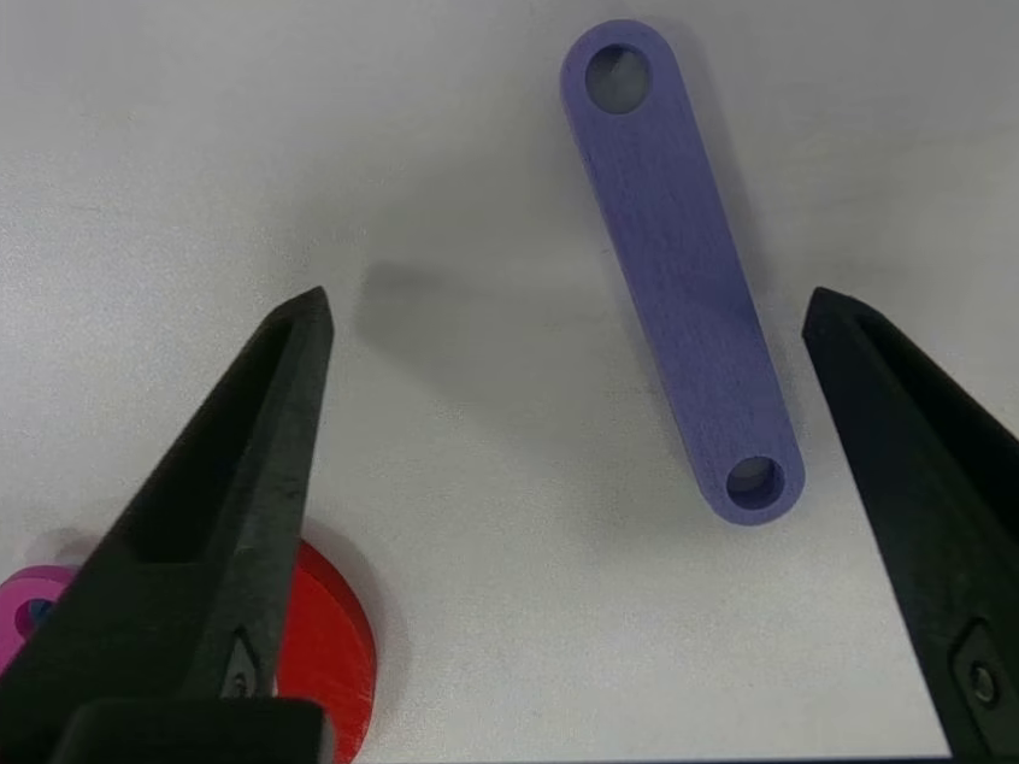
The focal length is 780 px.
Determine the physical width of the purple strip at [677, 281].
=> The purple strip at [677, 281]: about 18 mm.
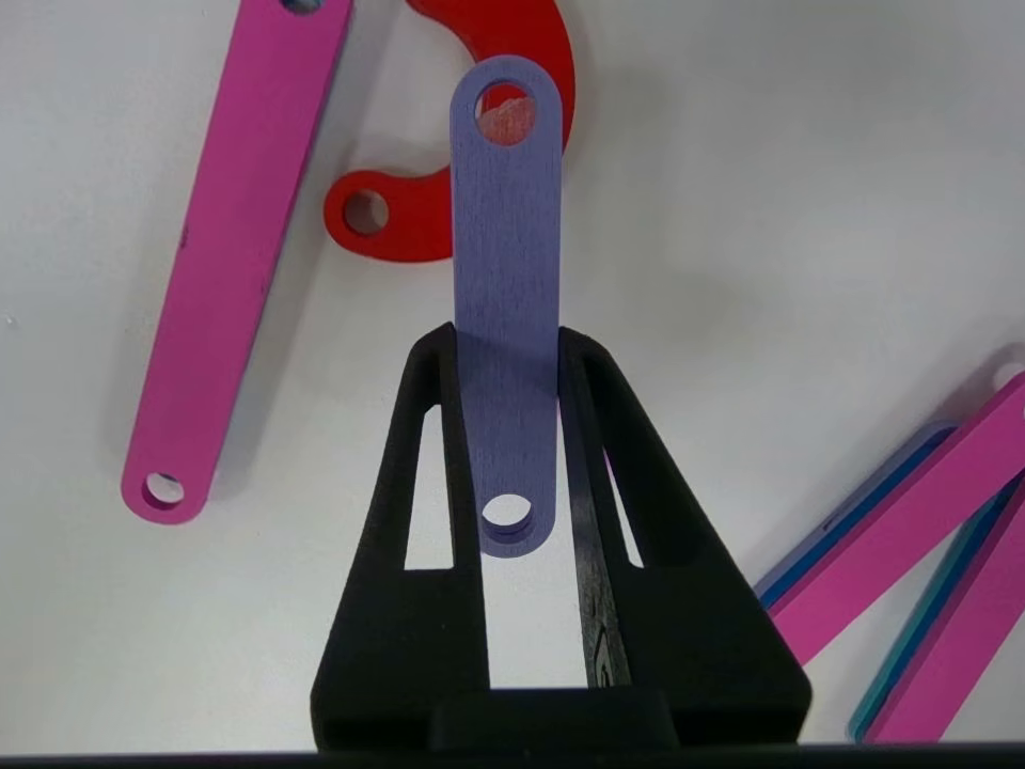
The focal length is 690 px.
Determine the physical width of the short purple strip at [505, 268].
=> The short purple strip at [505, 268]: about 18 mm.
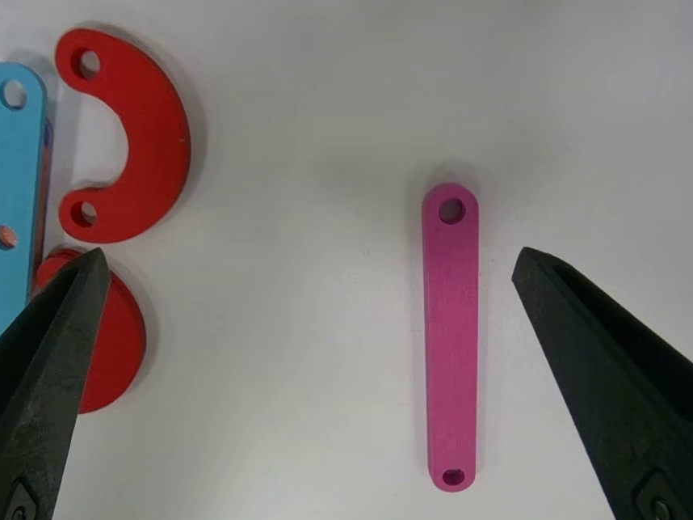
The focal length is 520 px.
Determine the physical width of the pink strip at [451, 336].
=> The pink strip at [451, 336]: about 20 mm.
